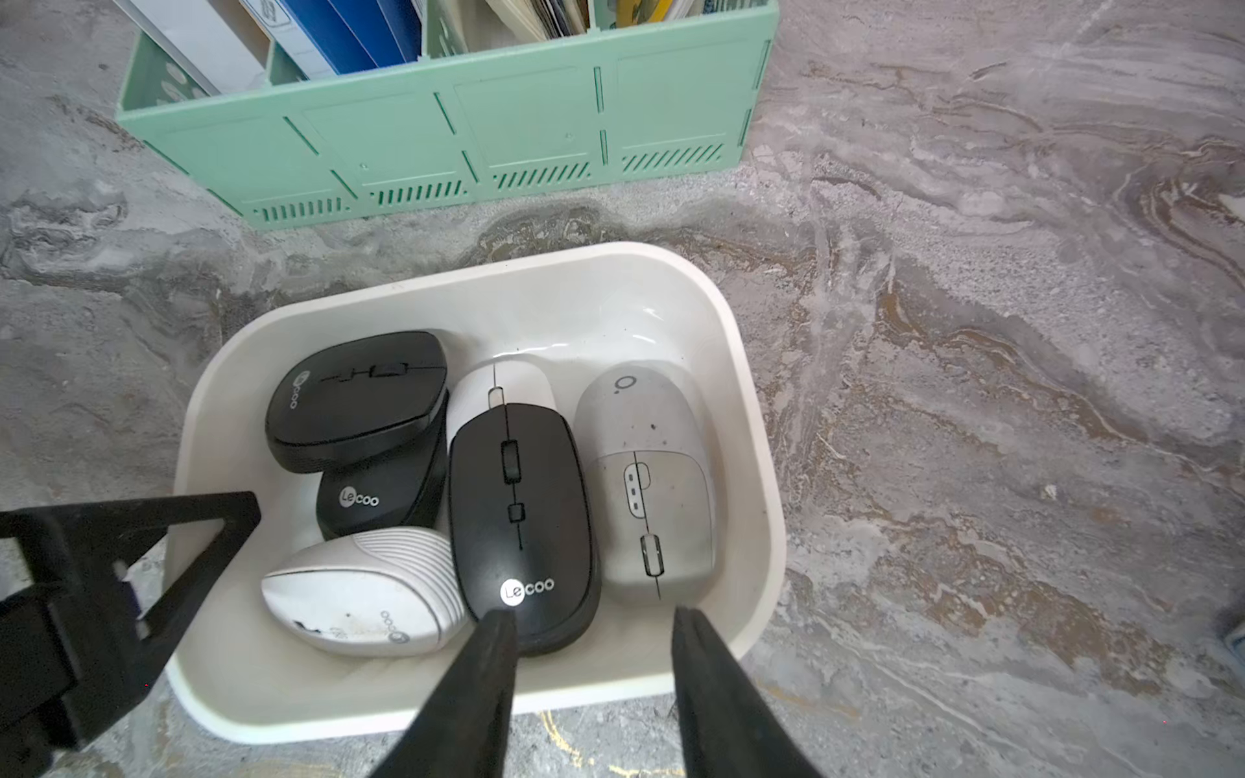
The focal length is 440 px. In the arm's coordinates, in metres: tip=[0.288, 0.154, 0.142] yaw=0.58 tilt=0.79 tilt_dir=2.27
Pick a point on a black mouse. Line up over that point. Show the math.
Black mouse: pixel (517, 511)
Going straight down, the gripper lands at: (638, 587)
Error right in the image ≈ -0.045 m
Error up in the image ≈ 0.027 m
Image right, in the arm's axes = (cos(yaw), sin(yaw)) = (cos(0.58), sin(0.58)) = (0.836, 0.548)
Image up, in the arm's axes = (-sin(yaw), cos(yaw)) = (-0.548, 0.836)
Move = error right · image right + error up · image up = -0.045 · (0.836, 0.548) + 0.027 · (-0.548, 0.836) = (-0.052, -0.002) m
Target = tip + move = (0.288, 0.154) + (-0.052, -0.002) = (0.236, 0.152) m
Length of the move = √((-0.052)² + (-0.002)²) = 0.052 m
Lined up before the move (within 0.02 m)? 0.052 ≥ 0.02, so no
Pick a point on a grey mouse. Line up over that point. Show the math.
Grey mouse: pixel (647, 485)
Going straight down, the gripper lands at: (638, 587)
Error right in the image ≈ 0.006 m
Error up in the image ≈ 0.039 m
Image right, in the arm's axes = (cos(yaw), sin(yaw)) = (cos(0.58), sin(0.58)) = (0.836, 0.548)
Image up, in the arm's axes = (-sin(yaw), cos(yaw)) = (-0.548, 0.836)
Move = error right · image right + error up · image up = 0.006 · (0.836, 0.548) + 0.039 · (-0.548, 0.836) = (-0.016, 0.036) m
Target = tip + move = (0.288, 0.154) + (-0.016, 0.036) = (0.272, 0.190) m
Length of the move = √((-0.016)² + 0.036²) = 0.039 m
Lined up before the move (within 0.02 m)? 0.039 ≥ 0.02, so no
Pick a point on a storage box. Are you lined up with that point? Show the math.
Storage box: pixel (473, 284)
Going straight down, the gripper lands at: (638, 587)
Error right in the image ≈ -0.074 m
Error up in the image ≈ 0.125 m
Image right, in the arm's axes = (cos(yaw), sin(yaw)) = (cos(0.58), sin(0.58)) = (0.836, 0.548)
Image up, in the arm's axes = (-sin(yaw), cos(yaw)) = (-0.548, 0.836)
Move = error right · image right + error up · image up = -0.074 · (0.836, 0.548) + 0.125 · (-0.548, 0.836) = (-0.130, 0.064) m
Target = tip + move = (0.288, 0.154) + (-0.130, 0.064) = (0.158, 0.218) m
Length of the move = √((-0.130)² + 0.064²) = 0.145 m
Lined up (within 0.02 m)? 0.145 ≥ 0.02, so no
